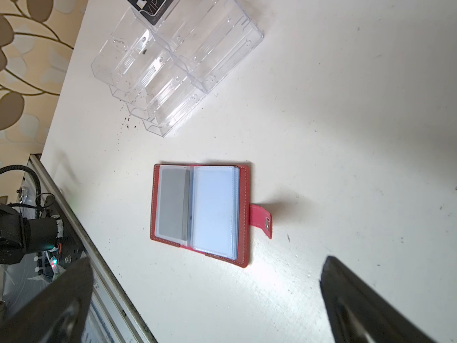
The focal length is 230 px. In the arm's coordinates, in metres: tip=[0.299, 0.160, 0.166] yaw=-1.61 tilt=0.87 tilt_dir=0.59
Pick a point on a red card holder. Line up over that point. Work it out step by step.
Red card holder: at (255, 216)
Going straight down, the gripper lands at: (296, 228)
Error right in the picture ≈ -0.040 m
Error up in the picture ≈ 0.008 m
Picture right, in the arm's axes = (cos(yaw), sin(yaw)) = (cos(-1.61), sin(-1.61)) = (-0.039, -0.999)
Picture up, in the arm's axes = (-sin(yaw), cos(yaw)) = (0.999, -0.039)
Move = error right × picture right + error up × picture up = -0.040 × (-0.039, -0.999) + 0.008 × (0.999, -0.039) = (0.010, 0.040) m
Goal = tip + move = (0.299, 0.160) + (0.010, 0.040) = (0.309, 0.200) m
Distance to move = √(0.010² + 0.040²) = 0.041 m
Lined up before moving (within 0.02 m)? 0.041 ≥ 0.02, so no
